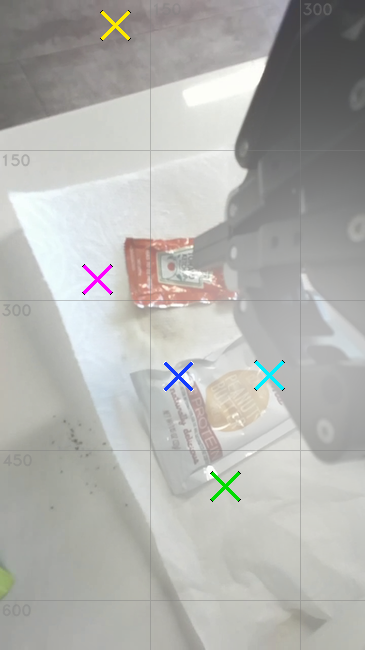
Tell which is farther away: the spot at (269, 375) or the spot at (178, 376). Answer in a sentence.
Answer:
The spot at (178, 376) is the farther one.
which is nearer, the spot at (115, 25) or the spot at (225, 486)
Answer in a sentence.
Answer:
I'd say the spot at (225, 486).
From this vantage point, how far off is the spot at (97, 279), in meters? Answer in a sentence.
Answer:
The depth is 0.197 metres.
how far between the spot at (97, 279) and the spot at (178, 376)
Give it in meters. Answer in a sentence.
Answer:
My estimate is 0.067 metres.
